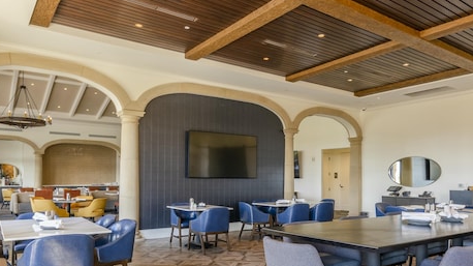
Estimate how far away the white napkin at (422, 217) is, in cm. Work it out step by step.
Edge pixels: (401, 215), (439, 218)
True size ~ 37.7 cm
Size in pixels = sqrt((439 - 401)**2 + (218 - 215)**2) = 38 px
Focal length ~ 370 px
Distance from the camera = focal length * true size / size in pixels = 370 * 37.7 / 38 = 367.1 cm
